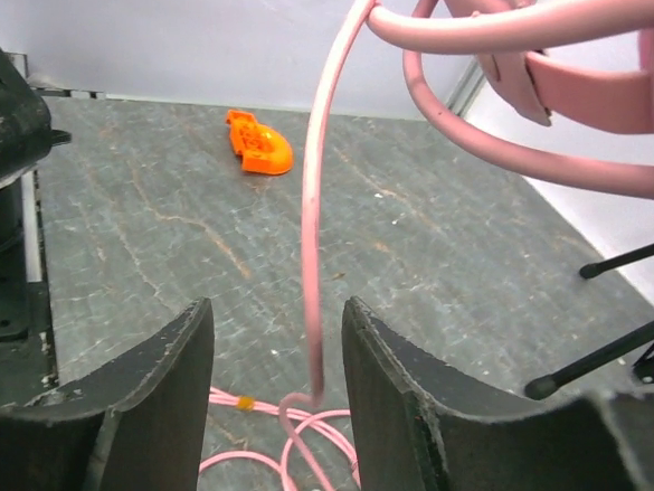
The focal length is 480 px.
[request] For the log: distance between the spot at x=310, y=443 and the spot at x=332, y=302 in millimeters? Don't use digits.
[reply] one hundred forty millimetres
[request] Depth-wise, the spot at x=201, y=397 or the spot at x=210, y=296: which comes first?
[reply] the spot at x=201, y=397
[request] camera distance: the spot at x=287, y=156 less than the spot at x=310, y=443? True or false?
[reply] false
[request] The spot at x=565, y=209 is how far from the spot at x=201, y=397 in millimeters? Don't use digits.
[reply] seven hundred sixty-nine millimetres
[request] How far is the spot at x=332, y=302 from me, looking through this camera in millimeters? Don't use digits.
[reply] four hundred fifty-four millimetres
